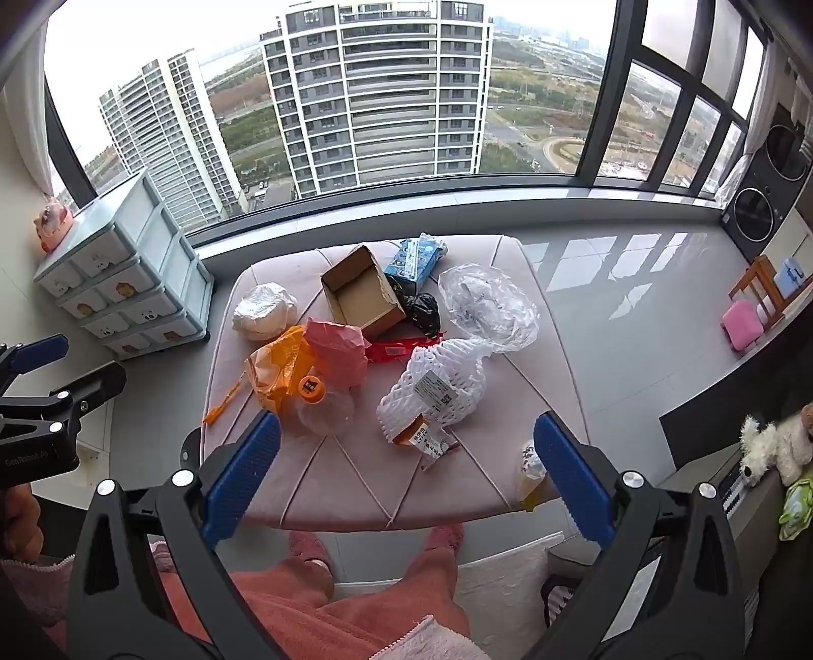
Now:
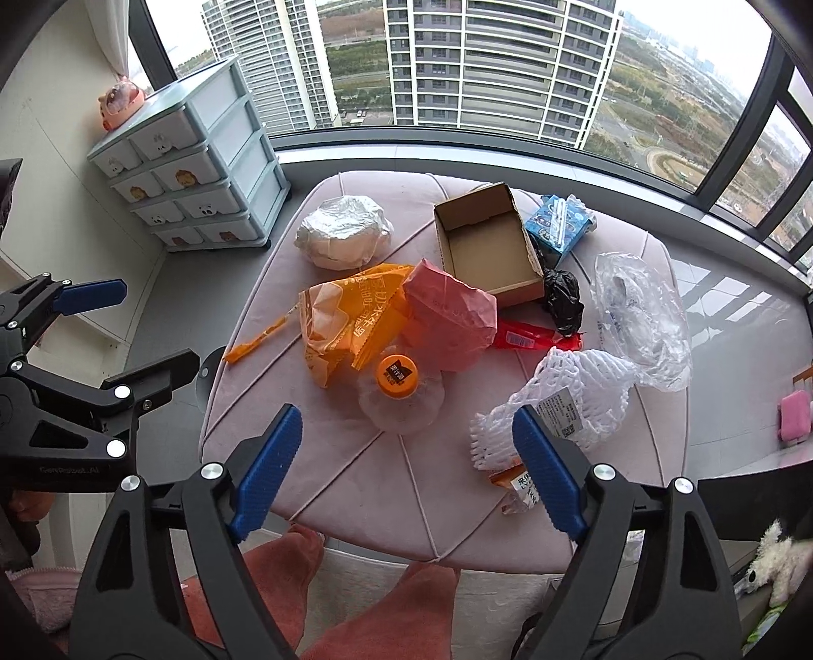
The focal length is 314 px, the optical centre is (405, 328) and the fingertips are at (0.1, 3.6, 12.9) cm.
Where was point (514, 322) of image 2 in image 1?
[393, 340]
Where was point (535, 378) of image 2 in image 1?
[407, 371]
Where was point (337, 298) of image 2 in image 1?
[269, 356]
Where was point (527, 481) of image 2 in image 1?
[420, 436]
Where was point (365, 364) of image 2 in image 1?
[294, 391]
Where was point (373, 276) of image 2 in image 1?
[287, 336]
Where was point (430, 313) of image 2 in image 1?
[324, 349]
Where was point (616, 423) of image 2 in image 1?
[480, 383]
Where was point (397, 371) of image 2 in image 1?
[309, 385]
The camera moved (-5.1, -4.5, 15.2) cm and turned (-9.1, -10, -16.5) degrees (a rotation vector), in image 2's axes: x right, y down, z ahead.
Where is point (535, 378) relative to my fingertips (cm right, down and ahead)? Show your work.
Match in image 1: (407, 371)
Lens distortion: too large to triangulate
Depth by eye: about 27.1 cm
Right of the camera: about 12.1 cm
Down from the camera: about 4.7 cm
Offset = (right, down, depth) - fingertips = (12.1, 4.7, 27.1) - (0.1, 3.6, 12.9) = (12.0, 1.1, 14.2) cm
Would closing now pinch that exact spot? no
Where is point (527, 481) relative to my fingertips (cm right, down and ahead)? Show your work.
Match in image 1: (420, 436)
Lens distortion: too large to triangulate
Depth by eye: about 23.1 cm
Right of the camera: about 10.5 cm
Down from the camera: about 13.2 cm
Offset = (right, down, depth) - fingertips = (10.5, 13.2, 23.1) - (0.1, 3.6, 12.9) = (10.4, 9.6, 10.2) cm
Would closing now pinch that exact spot? no
